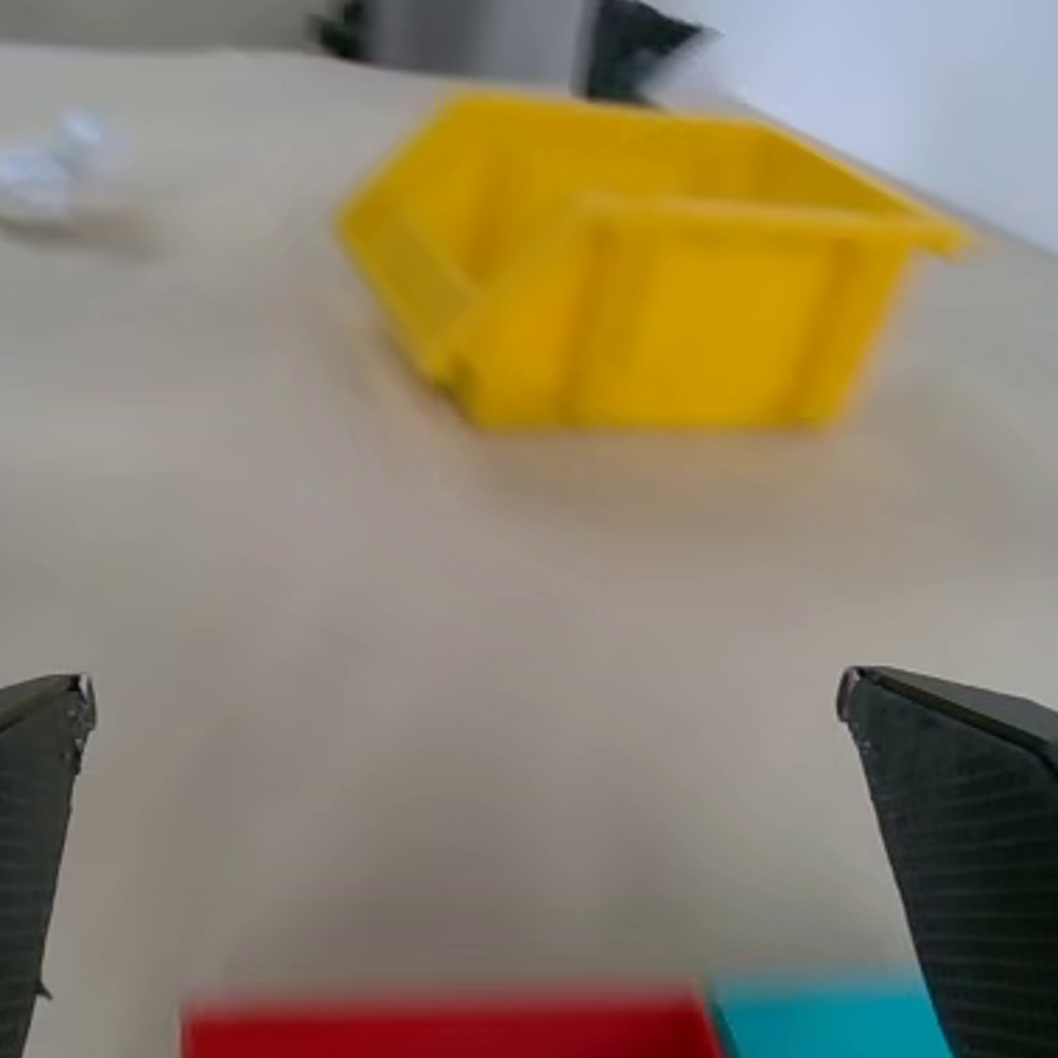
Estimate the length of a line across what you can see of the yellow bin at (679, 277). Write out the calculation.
True size ≈ 18.6 cm
Opposite edges: (352, 250), (893, 295)
Size in the image = √((893 - 352)² + (295 - 250)²) = 543 px
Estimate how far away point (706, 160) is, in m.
0.443
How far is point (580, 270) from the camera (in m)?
0.325
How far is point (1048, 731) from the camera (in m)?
0.077
